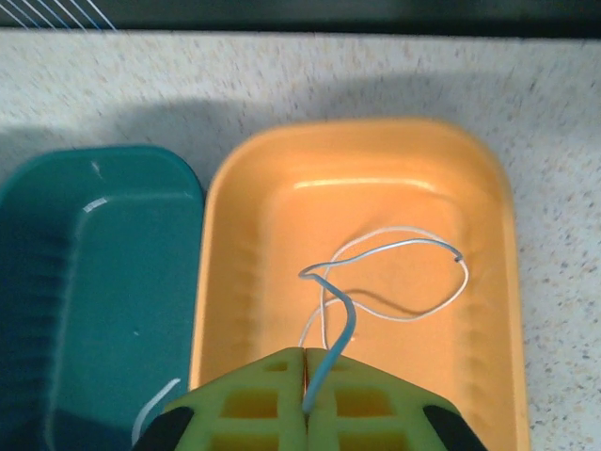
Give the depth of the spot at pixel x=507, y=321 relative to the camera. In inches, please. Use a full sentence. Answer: The spot at pixel x=507, y=321 lies at roughly 6.8 in from the camera.
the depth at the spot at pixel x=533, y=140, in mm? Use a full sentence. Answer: The spot at pixel x=533, y=140 sits 246 mm from the camera.
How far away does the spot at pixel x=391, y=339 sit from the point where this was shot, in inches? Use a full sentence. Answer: From the viewpoint of this photo, the spot at pixel x=391, y=339 is 9.3 in away.
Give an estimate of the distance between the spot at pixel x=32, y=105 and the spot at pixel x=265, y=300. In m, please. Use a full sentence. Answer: The distance of the spot at pixel x=32, y=105 from the spot at pixel x=265, y=300 is about 0.307 m.
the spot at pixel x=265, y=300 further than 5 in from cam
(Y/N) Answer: Y.
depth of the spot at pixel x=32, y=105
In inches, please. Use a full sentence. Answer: The distance between the lens and the spot at pixel x=32, y=105 is 14.0 in.
